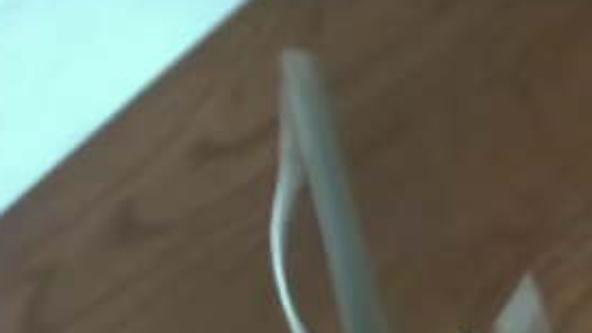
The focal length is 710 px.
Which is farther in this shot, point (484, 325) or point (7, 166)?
point (7, 166)

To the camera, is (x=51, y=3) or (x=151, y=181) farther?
(x=151, y=181)

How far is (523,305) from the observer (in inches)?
15.21

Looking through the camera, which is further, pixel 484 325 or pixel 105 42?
pixel 105 42

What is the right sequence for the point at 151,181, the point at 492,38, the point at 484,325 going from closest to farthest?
the point at 484,325, the point at 492,38, the point at 151,181

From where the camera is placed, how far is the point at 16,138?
519mm

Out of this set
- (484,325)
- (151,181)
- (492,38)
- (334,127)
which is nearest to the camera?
(484,325)

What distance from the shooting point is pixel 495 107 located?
424mm

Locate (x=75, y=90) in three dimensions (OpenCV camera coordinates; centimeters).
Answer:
(-14.6, -5.2, 51.0)

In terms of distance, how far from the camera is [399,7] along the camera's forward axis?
1.549ft

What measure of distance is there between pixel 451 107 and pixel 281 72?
0.126m

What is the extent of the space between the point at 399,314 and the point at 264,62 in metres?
0.202

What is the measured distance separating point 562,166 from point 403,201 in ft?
0.325

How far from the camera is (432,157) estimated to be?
434 millimetres

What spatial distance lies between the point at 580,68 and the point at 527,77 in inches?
1.26

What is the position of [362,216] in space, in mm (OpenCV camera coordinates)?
(43, 31, 443)

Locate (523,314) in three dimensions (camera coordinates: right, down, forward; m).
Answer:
(0.129, 0.084, 0.385)

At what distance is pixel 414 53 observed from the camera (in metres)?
0.458

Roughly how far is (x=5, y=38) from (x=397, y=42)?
0.779 ft

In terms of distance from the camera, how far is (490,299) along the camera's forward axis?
1.297ft

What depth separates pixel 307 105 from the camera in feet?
1.570

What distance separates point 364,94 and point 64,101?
20.6 cm

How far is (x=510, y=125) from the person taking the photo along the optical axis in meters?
0.417
